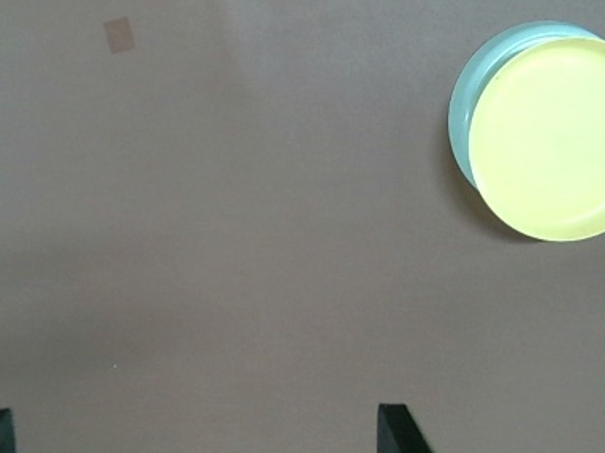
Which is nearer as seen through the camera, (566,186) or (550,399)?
(566,186)

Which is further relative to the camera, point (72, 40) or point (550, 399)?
point (550, 399)

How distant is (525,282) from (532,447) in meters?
0.173

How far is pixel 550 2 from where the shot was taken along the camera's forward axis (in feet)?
1.919

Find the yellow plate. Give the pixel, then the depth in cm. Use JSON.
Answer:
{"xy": [569, 140], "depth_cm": 59.1}

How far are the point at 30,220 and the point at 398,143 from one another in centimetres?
35.7

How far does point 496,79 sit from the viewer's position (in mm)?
559

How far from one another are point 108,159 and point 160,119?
0.062 m

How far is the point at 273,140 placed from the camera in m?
0.575

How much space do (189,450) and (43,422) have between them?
0.148 m

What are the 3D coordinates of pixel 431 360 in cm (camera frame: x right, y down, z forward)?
(12.6, 13.2, 63.5)

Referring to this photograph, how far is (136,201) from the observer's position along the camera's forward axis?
1.867 feet

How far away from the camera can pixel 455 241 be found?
2.022 feet

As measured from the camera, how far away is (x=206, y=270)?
1.934 ft

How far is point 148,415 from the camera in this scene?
2.000 feet

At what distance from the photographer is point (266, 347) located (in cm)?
61.1

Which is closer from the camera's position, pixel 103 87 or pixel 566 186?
pixel 103 87

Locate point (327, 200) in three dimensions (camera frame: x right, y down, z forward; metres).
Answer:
(0.022, -0.026, 0.592)
